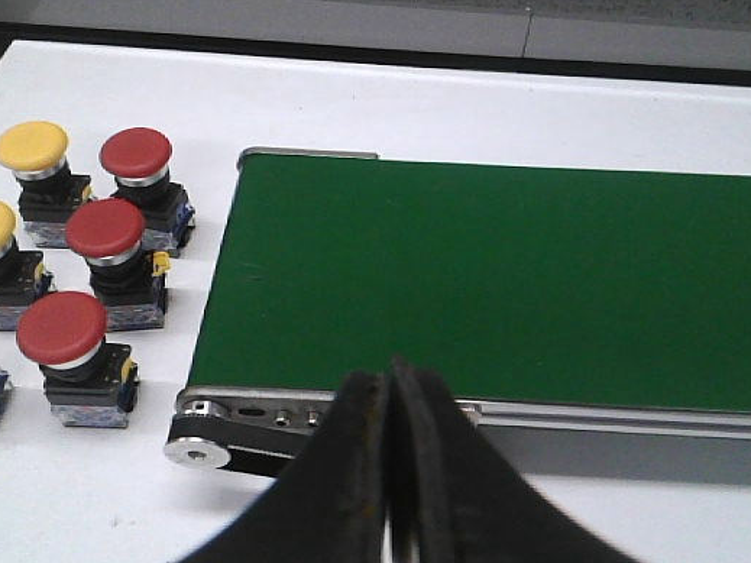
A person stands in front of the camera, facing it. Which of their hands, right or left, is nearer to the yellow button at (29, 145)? right
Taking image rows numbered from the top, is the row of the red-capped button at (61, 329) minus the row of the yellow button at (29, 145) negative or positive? positive
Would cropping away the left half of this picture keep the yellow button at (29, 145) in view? no
